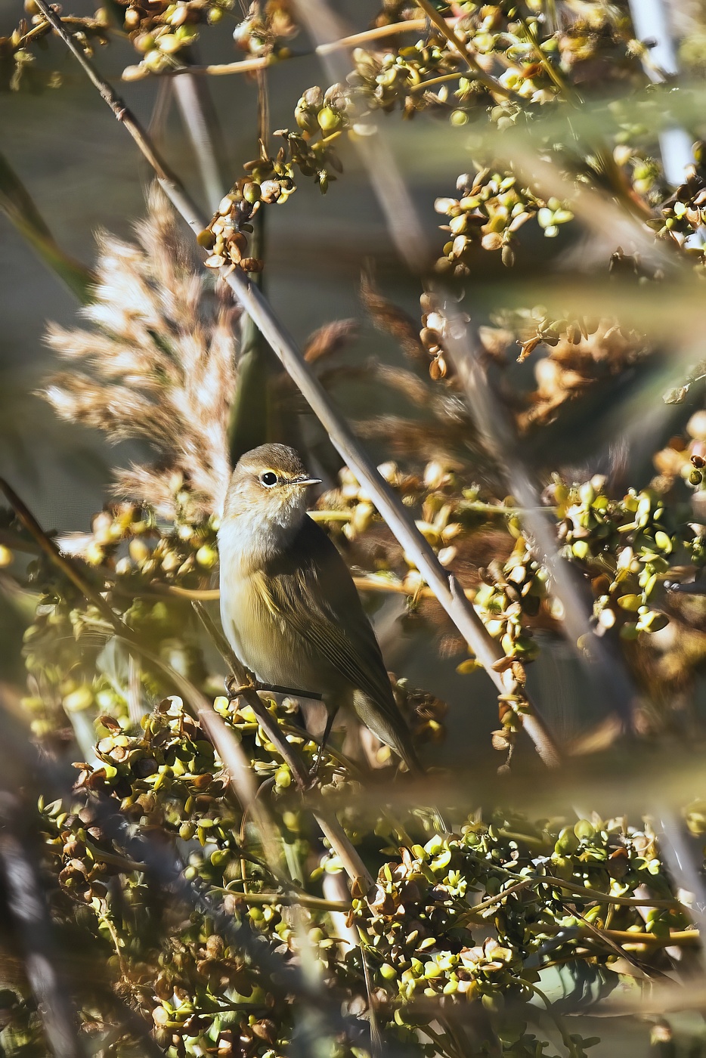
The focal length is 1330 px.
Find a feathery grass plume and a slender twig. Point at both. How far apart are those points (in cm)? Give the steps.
Feathery grass plume: at (155, 362), depth ≈ 41.4 cm
Slender twig: at (319, 50), depth ≈ 36.7 cm
Offset across the image ≈ 9.6 cm
Depth offset = 41.4 - 36.7 = 4.7 cm
Total distance = √(offset across the image² + depth offset²) = √(9.6² + 4.7²) = 10.7 cm
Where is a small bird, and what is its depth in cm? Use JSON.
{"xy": [298, 600], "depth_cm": 42.5}
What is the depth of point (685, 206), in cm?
33.9
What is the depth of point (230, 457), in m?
0.42
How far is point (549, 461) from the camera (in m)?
0.39
